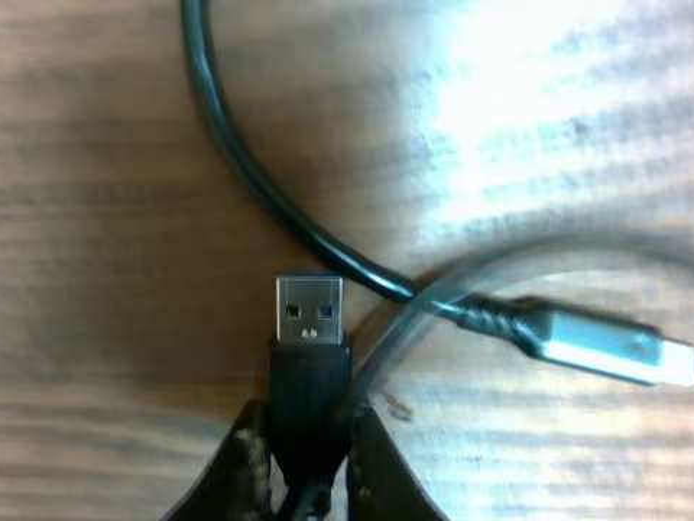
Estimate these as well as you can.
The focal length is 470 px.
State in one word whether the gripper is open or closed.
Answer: closed
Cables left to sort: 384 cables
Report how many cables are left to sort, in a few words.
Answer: 384 cables
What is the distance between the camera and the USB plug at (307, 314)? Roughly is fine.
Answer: ~3 in
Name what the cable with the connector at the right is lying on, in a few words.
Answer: a brown wood-grain surface
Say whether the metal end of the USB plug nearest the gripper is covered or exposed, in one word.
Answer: exposed
